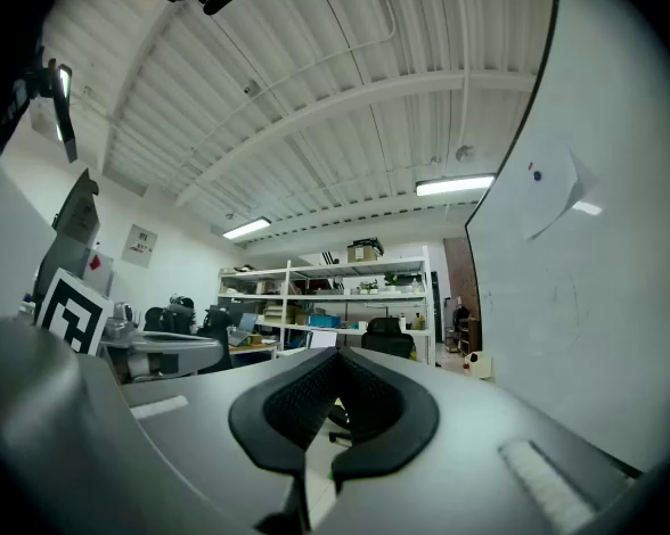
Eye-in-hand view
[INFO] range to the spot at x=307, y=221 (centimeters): 295.2
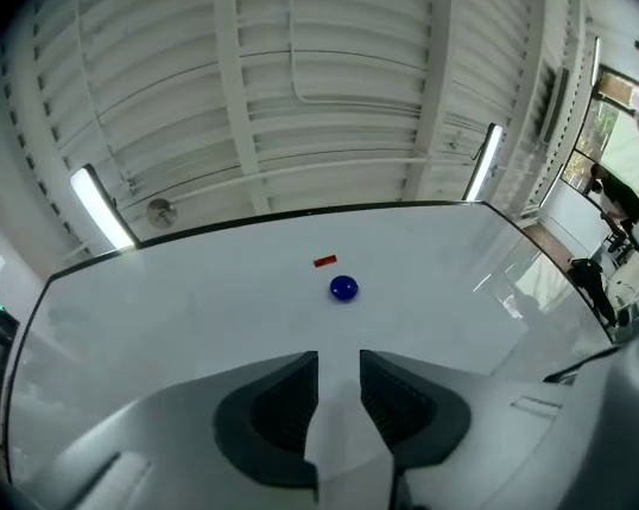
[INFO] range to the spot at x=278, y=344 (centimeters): 13.7
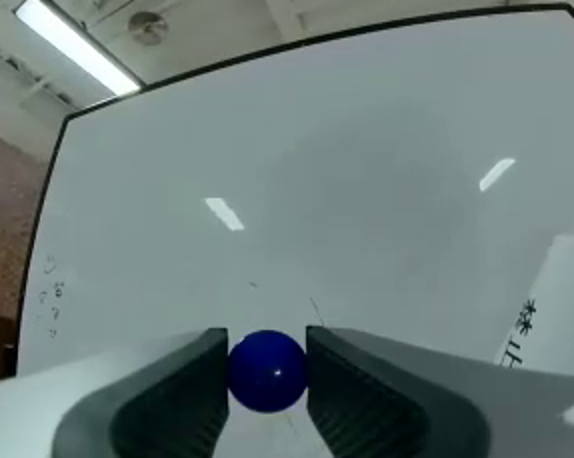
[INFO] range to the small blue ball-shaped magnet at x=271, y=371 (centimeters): 9.7
